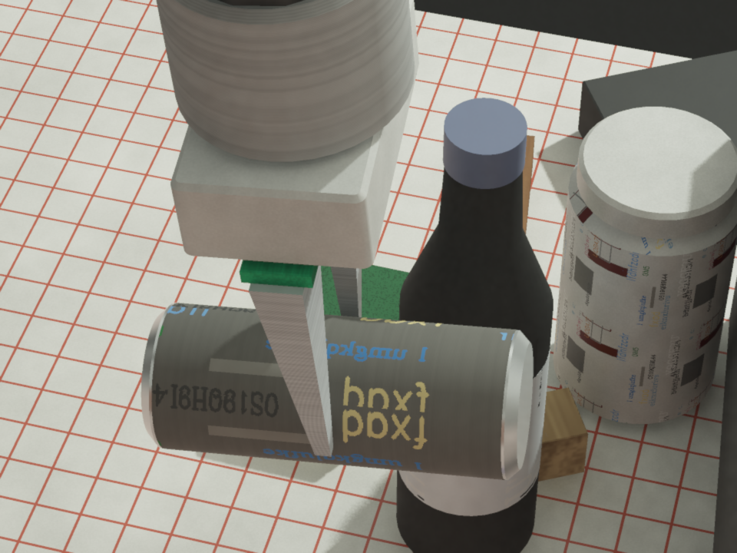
Work out how far the can at (374, 392) is from the camera's viewpoint.
a. 162.6 cm
b. 77.8 cm
c. 340.0 cm
b.
How far does the camera sit from the jar at (646, 264)?
a. 204.2 cm
b. 93.0 cm
b.
Find out if the spot at (698, 107) is farther than 50 cm from the camera
a. No
b. Yes
b.
I want to know how far the spot at (589, 491) is from the camera.
a. 98.7 cm
b. 47.2 cm
a.
